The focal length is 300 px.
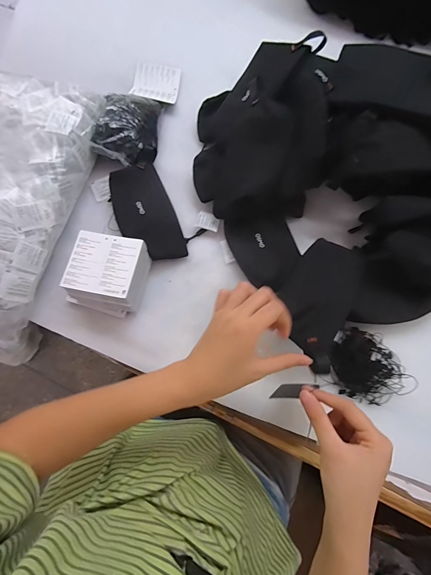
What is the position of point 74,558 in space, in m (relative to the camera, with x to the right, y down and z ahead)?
(-0.102, 0.197, 0.221)

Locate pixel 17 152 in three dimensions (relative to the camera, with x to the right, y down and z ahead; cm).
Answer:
(-31.5, -21.5, 48.6)

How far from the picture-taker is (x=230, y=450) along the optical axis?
44.4cm

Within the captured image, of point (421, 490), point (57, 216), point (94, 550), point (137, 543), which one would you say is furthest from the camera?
point (57, 216)

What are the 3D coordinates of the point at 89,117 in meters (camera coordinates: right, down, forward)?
(-0.212, -0.287, 0.514)

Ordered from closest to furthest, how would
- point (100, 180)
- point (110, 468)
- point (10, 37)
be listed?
point (110, 468)
point (100, 180)
point (10, 37)

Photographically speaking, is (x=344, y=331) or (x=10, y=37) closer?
(x=344, y=331)

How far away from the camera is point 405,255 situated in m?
0.425

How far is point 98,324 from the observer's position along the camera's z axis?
477 mm

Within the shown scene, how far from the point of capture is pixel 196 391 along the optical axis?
0.996ft

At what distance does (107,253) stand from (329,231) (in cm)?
36.0

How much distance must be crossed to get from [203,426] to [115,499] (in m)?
0.151

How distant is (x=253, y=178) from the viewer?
18.09 inches

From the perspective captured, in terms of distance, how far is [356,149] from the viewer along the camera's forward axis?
0.419 m

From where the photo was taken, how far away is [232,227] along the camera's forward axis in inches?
19.62

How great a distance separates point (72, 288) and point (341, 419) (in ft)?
1.236

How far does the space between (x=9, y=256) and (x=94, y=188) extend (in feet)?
0.633

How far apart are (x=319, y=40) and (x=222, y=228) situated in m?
0.325

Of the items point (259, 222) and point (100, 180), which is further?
point (100, 180)

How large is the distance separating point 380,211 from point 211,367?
0.342 m

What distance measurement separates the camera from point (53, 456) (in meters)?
0.301

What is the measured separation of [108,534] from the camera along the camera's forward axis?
0.258 metres

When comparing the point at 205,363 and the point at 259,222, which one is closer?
the point at 205,363
